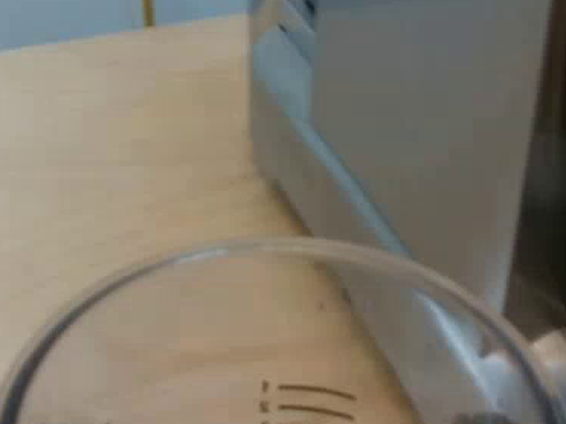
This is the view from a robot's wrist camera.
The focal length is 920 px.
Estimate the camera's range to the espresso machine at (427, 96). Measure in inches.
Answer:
~8.4 inches
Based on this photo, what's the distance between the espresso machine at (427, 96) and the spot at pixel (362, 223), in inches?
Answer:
~2.1 inches
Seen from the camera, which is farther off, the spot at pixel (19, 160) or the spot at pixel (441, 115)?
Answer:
the spot at pixel (19, 160)
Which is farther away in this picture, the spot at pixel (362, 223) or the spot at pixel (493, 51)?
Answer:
the spot at pixel (362, 223)
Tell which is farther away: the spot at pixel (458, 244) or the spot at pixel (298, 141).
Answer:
the spot at pixel (298, 141)
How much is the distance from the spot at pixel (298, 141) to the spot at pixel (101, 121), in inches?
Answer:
~4.9 inches
